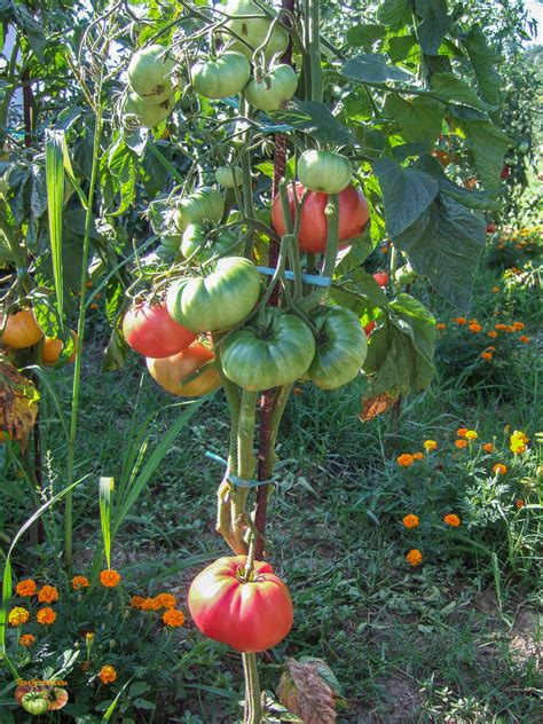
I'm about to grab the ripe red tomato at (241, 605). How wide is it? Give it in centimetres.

Around 10.8 cm

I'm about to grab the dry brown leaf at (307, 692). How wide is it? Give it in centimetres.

Around 5.3 cm

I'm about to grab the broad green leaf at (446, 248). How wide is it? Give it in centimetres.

Around 7.6 cm

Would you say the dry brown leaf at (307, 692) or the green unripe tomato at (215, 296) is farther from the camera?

The dry brown leaf

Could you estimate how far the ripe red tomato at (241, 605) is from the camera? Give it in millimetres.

Around 1132 mm

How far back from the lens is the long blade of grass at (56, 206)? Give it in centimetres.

Around 119.6 cm

